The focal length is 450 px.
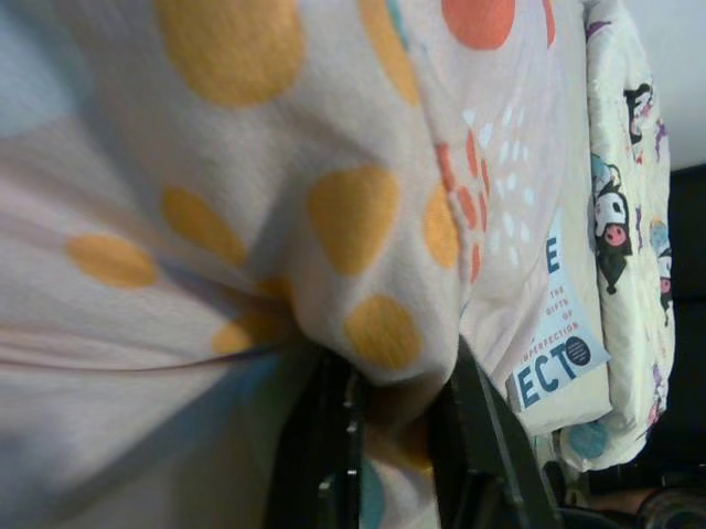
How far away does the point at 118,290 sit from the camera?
7.2cm

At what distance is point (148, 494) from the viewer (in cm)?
8.2

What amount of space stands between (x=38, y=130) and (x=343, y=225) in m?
0.044

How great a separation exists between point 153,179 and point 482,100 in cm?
8.2

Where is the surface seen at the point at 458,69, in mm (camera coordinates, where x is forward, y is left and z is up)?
(101, -23, 44)

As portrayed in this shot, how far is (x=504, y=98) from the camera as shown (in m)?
0.122

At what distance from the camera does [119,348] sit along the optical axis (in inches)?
3.02

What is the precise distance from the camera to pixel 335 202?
0.063 metres

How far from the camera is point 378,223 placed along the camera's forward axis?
2.47 inches

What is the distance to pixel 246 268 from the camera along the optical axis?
0.250ft

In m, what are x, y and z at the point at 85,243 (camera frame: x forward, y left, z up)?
(0.070, 0.042, 0.003)

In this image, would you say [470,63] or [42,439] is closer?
[42,439]

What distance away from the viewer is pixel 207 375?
0.292 ft

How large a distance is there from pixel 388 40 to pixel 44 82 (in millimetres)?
47

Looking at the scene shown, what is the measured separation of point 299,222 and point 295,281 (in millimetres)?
13

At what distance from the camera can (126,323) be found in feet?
0.244

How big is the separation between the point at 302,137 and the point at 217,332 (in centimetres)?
4.3

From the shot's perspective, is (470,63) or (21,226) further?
(470,63)

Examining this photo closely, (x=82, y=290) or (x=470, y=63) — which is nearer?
(x=82, y=290)

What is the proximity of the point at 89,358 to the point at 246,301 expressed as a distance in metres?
0.028

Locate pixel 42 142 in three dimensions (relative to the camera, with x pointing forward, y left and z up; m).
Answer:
(0.062, 0.044, 0.017)
